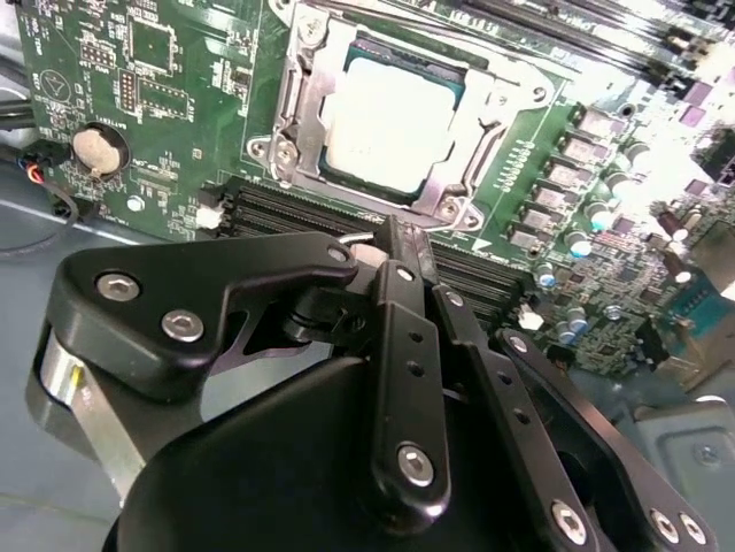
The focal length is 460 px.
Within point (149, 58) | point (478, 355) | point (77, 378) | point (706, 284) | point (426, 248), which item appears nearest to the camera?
point (77, 378)

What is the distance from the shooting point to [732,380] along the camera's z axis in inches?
7.13

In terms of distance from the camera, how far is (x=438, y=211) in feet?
0.613

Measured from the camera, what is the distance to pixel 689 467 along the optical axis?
6.52 inches

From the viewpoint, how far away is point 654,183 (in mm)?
174

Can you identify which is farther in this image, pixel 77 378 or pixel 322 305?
pixel 322 305

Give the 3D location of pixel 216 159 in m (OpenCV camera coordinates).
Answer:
(-0.063, -0.048, 0.192)

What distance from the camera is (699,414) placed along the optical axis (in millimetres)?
179

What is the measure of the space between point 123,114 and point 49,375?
0.478ft

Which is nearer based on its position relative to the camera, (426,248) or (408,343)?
(408,343)

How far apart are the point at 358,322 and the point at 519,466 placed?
0.052 m

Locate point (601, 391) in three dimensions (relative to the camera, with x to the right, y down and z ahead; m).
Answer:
(0.122, 0.061, 0.234)

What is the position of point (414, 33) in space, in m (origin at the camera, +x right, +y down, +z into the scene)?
(0.016, -0.080, 0.151)

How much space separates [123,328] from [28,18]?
0.169 metres

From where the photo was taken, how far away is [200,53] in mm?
166

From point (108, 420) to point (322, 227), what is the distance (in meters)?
0.144

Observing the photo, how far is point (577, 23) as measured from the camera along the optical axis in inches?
5.67

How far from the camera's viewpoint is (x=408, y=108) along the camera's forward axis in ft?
0.528

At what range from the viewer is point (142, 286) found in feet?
0.245

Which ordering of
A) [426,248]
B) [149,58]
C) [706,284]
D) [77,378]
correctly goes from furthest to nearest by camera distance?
1. [706,284]
2. [149,58]
3. [426,248]
4. [77,378]

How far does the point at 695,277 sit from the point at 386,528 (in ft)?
0.650

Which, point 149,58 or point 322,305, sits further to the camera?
point 149,58

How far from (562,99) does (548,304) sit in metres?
0.082
